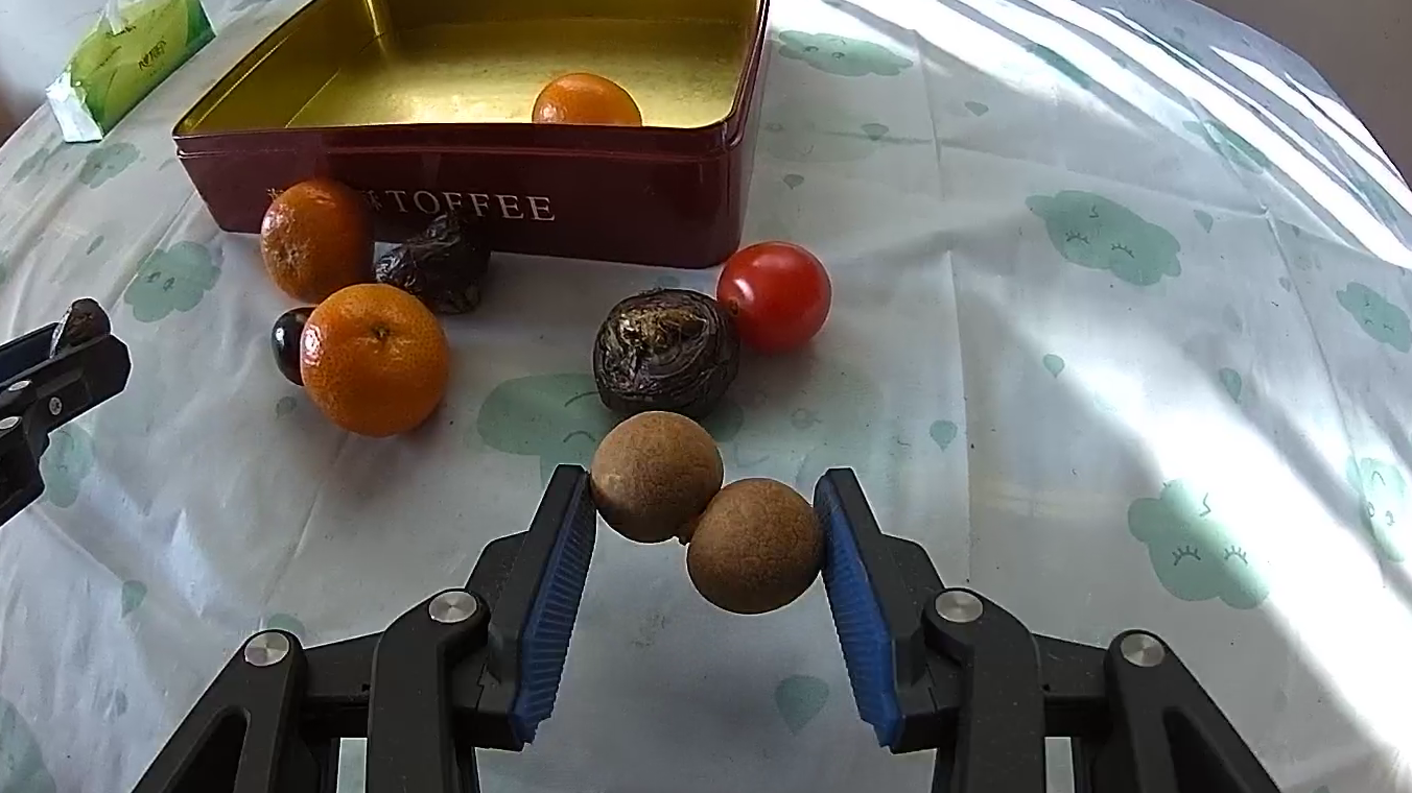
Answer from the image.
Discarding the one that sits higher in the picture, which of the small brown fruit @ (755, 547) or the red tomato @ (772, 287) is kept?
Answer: The small brown fruit
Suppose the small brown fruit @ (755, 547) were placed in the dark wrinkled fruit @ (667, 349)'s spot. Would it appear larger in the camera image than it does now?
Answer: No
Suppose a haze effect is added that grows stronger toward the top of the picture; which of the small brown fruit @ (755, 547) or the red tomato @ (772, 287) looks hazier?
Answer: The red tomato
